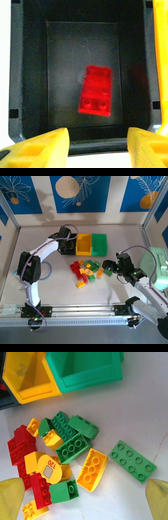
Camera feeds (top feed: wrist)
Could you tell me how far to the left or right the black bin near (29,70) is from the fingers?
About 60 mm left.
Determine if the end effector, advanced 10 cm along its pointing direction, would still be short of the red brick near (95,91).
no
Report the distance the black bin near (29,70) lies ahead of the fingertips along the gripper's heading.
Something like 43 mm.
